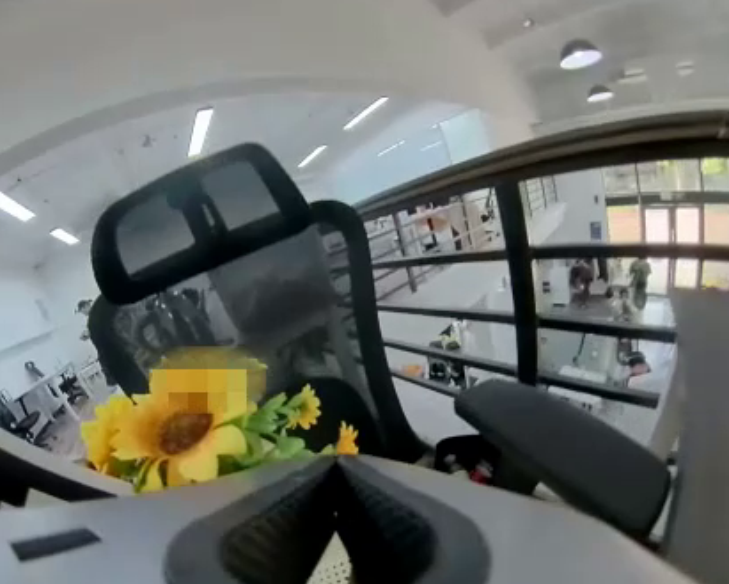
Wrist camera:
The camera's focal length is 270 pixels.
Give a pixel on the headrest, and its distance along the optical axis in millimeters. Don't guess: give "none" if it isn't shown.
column 213, row 226, 398 mm

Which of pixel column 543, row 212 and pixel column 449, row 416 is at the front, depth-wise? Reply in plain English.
Pixel column 449, row 416, I think.

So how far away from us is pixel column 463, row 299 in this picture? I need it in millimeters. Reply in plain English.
I'd say 2872 mm.

